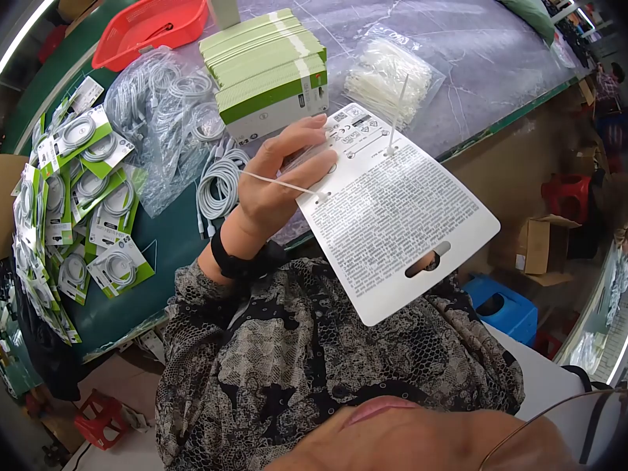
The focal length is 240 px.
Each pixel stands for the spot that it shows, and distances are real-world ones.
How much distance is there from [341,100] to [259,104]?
16.7 cm

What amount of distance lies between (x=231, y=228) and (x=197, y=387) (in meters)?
0.185

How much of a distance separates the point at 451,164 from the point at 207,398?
1.802 meters

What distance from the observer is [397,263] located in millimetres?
133

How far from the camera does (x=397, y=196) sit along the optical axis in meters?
0.150

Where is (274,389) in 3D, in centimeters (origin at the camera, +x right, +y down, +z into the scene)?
(-3.4, 13.7, 18.1)

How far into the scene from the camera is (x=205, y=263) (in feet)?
0.962

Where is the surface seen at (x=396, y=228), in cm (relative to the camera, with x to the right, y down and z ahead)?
(5.0, -0.4, 14.2)

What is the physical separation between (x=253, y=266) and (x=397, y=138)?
301 millimetres

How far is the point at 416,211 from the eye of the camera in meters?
0.140

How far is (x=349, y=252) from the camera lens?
14.9 centimetres

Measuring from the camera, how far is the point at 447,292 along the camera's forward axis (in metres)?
0.332

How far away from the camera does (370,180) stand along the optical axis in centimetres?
16.5

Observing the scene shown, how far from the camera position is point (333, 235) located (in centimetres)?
16.0

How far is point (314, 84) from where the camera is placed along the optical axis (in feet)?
1.107

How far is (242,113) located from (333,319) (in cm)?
32.7

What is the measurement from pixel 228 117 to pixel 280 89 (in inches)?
3.65

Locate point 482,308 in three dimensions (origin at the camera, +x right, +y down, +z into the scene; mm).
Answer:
(838, 368, 945)
